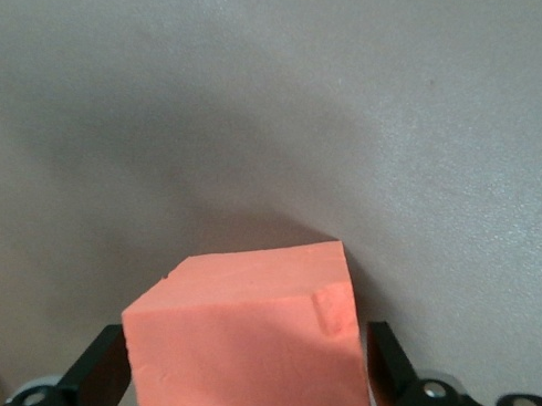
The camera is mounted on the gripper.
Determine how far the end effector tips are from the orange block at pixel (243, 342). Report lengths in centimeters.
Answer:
5.6 cm.
